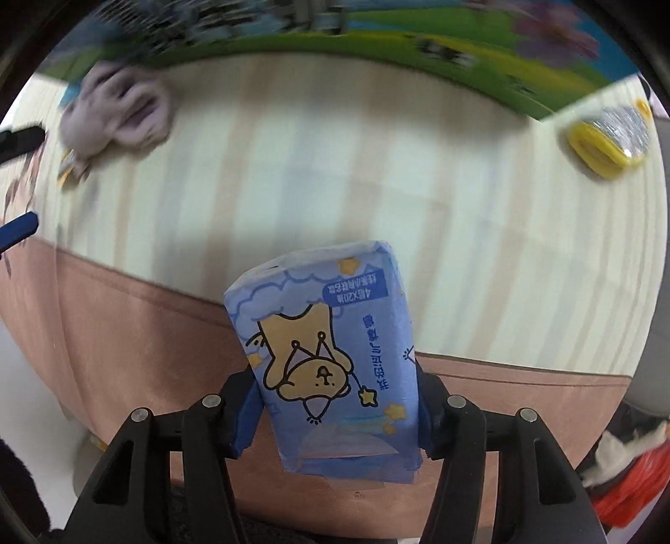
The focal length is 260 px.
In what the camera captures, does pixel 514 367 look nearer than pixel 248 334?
No

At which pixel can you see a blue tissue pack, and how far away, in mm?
(331, 356), 75 mm

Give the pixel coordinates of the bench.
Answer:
(125, 318)

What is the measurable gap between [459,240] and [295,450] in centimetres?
11.6

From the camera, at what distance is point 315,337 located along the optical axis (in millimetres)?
75

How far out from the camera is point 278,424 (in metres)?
0.083

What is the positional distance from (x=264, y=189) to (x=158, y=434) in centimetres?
10.9

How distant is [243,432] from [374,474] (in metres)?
0.053

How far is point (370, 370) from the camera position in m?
0.074

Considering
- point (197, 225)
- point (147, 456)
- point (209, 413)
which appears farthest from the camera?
point (197, 225)

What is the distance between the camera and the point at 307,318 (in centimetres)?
7.5

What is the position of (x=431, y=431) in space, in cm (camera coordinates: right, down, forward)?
(2.9, 4.5, 6.6)

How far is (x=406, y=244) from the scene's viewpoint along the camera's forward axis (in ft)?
0.370

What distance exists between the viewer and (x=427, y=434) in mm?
67

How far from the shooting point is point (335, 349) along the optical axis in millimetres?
75

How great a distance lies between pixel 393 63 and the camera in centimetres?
9.4

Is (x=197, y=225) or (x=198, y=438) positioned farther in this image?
(x=197, y=225)

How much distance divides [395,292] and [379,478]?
0.076 m

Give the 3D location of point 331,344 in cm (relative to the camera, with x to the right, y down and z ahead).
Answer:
(-0.1, 1.8, 7.5)
